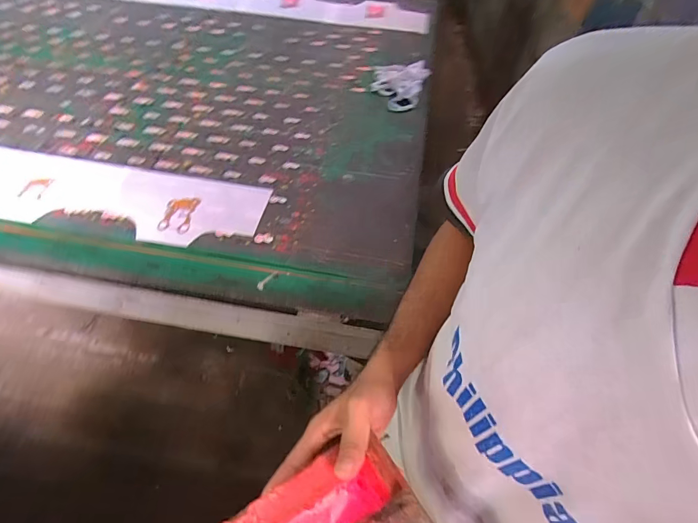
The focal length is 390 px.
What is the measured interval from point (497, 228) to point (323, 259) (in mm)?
476

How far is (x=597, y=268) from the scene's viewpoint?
192mm

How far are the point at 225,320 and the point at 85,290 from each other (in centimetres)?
24.6

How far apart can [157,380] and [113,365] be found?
173mm

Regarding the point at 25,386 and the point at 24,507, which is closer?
the point at 24,507

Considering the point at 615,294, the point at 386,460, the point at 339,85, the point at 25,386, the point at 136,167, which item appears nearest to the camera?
the point at 615,294

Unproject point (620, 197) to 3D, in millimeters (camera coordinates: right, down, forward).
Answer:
(133, -31, 188)

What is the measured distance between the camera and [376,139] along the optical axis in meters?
0.91

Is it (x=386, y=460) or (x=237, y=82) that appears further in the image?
(x=237, y=82)

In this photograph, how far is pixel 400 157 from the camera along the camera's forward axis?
2.877 ft

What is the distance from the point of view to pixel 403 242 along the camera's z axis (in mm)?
735

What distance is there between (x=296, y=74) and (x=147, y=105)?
393 millimetres

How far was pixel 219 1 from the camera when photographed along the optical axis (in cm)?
134.1

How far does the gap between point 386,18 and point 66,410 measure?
1800 mm

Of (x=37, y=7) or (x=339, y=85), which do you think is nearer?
(x=339, y=85)

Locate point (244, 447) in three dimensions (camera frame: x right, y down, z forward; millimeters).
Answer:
(-424, 754, 1568)

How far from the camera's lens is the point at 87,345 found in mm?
1632

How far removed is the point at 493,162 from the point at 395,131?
715 millimetres

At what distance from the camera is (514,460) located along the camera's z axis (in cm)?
26.8

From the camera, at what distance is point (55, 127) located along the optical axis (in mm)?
920

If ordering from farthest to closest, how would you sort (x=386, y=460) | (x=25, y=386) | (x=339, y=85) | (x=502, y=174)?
1. (x=25, y=386)
2. (x=339, y=85)
3. (x=386, y=460)
4. (x=502, y=174)

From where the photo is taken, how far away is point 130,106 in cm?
97.1

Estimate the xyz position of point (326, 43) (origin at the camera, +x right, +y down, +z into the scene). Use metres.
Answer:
(-0.069, -0.660, 1.167)
